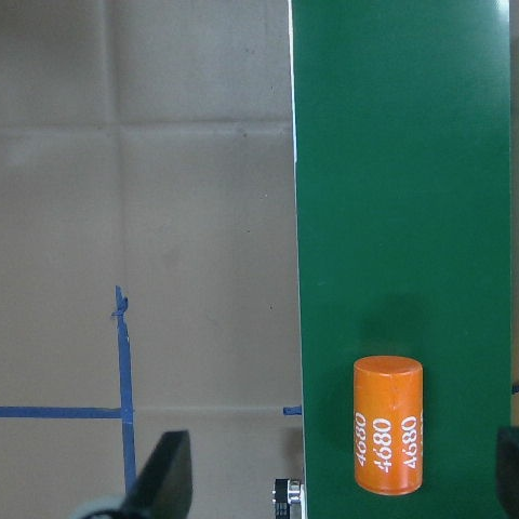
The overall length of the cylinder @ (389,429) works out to 9 cm.
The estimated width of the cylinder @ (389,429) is 4 cm.
